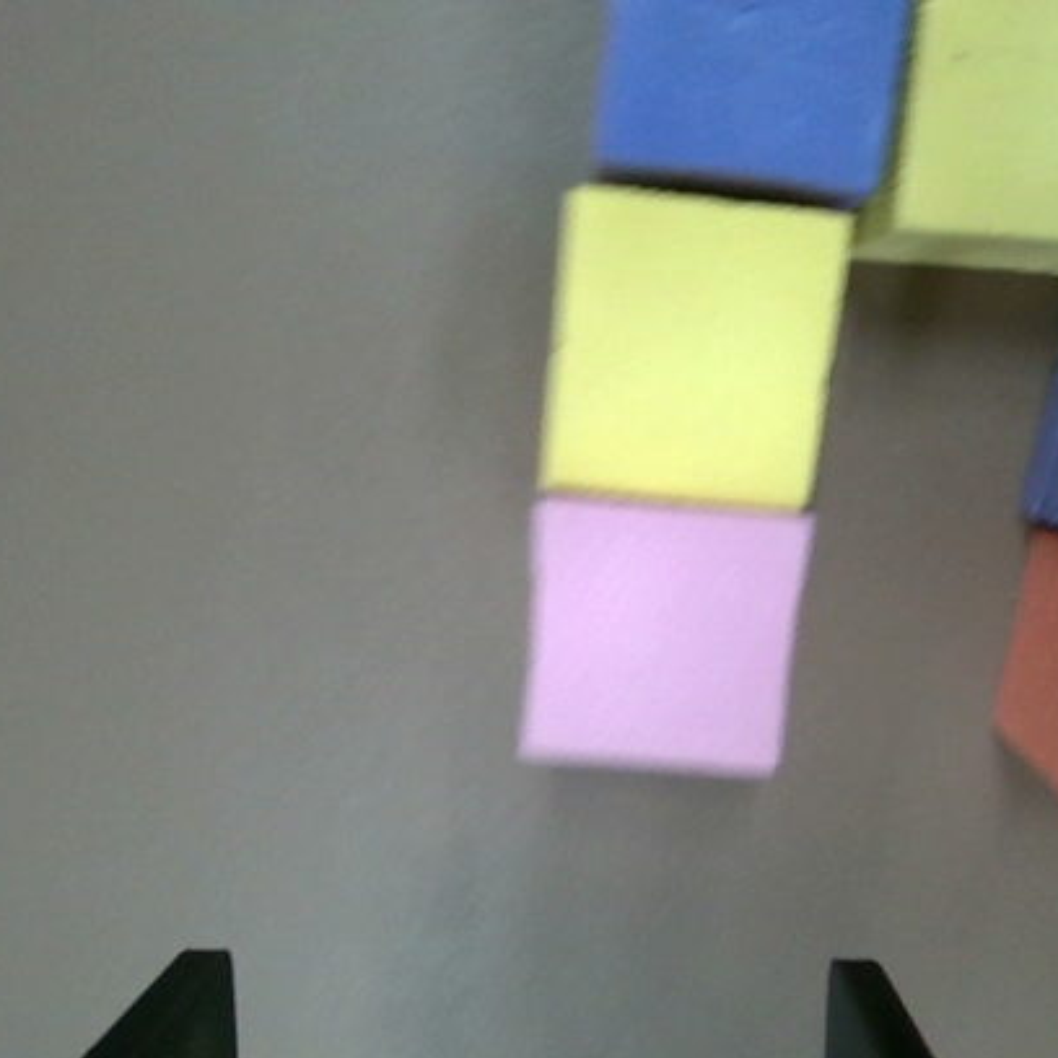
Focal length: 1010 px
narrower than 4 inches, the purple block seen at (659, 608)? Answer: Yes.
Would a ruler show the yellow block seen at (696, 304) as wider than 5 inches? Answer: No.
How far apart, point to point, are the yellow block seen at (696, 304) and the purple block seen at (659, 608)? Answer: 2.5 inches.
